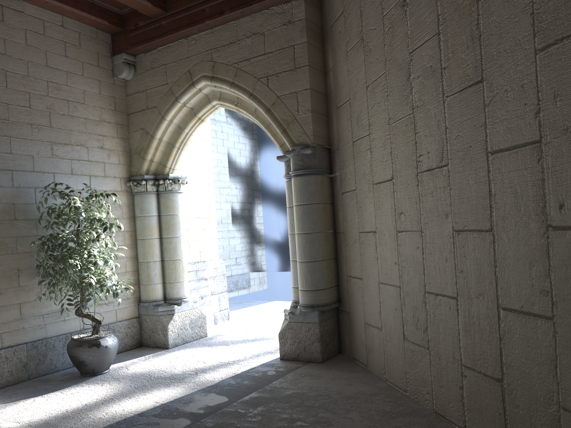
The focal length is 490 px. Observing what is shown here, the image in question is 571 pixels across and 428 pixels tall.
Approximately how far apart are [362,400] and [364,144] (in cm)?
173

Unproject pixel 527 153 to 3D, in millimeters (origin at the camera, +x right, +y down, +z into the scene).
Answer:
(956, -330, 1953)

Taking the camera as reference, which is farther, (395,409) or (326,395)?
(326,395)

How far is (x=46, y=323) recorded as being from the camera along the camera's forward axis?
4203 mm

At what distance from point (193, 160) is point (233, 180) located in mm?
940

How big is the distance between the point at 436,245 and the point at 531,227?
0.72m

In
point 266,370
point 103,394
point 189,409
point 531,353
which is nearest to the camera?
point 531,353

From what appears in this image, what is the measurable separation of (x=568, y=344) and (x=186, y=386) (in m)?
2.59

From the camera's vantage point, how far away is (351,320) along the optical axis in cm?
398

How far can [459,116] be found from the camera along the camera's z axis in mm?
2371

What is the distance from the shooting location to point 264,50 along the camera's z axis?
416 cm

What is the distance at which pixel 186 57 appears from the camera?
461cm

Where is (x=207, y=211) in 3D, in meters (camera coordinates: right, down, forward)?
(-0.96, -0.31, 6.04)

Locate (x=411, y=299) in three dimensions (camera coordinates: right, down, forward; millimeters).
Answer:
(757, 375, 2962)

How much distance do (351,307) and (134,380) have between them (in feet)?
5.86

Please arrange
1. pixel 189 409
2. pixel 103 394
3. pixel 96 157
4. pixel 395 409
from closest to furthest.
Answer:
1. pixel 395 409
2. pixel 189 409
3. pixel 103 394
4. pixel 96 157

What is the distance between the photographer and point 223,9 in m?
4.20

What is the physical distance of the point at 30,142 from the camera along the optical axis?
416 cm

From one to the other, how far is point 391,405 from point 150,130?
11.3 ft

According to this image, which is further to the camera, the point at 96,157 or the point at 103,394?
the point at 96,157

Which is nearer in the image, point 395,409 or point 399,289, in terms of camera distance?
point 395,409

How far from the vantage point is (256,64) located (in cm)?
420

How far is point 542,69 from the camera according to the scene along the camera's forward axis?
1.85 meters
